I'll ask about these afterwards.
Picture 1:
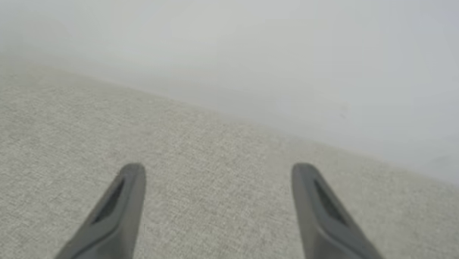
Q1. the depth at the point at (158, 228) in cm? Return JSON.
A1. {"answer_cm": 20.1}

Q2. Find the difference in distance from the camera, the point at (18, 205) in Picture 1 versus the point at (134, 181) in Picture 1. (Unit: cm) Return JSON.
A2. {"answer_cm": 11.2}

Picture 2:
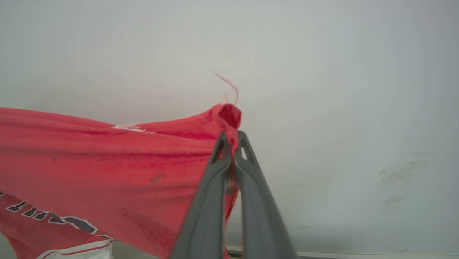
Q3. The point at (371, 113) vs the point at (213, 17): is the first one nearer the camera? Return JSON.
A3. {"answer": false}

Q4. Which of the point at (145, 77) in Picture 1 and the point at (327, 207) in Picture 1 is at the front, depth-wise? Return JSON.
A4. {"answer": "point at (327, 207) in Picture 1"}

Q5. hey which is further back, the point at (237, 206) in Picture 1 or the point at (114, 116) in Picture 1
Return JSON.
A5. {"answer": "point at (114, 116) in Picture 1"}

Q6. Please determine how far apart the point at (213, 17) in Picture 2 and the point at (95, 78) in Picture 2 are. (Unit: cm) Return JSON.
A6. {"answer_cm": 22.8}

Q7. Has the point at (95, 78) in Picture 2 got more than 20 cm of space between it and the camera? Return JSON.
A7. {"answer": true}

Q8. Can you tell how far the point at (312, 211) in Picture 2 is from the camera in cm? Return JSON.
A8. {"answer_cm": 45.7}

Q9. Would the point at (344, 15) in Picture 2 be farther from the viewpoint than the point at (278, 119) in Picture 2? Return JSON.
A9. {"answer": false}

